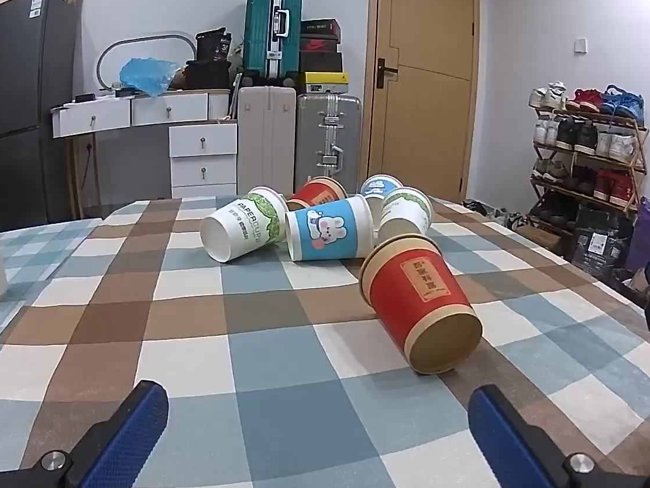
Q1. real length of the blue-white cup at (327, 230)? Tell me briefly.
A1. It comes to about 3.5 in.

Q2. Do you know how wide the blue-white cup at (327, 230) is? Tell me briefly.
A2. I'd say 2.4 in.

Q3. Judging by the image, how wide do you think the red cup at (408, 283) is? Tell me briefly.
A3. Roughly 2.3 in.

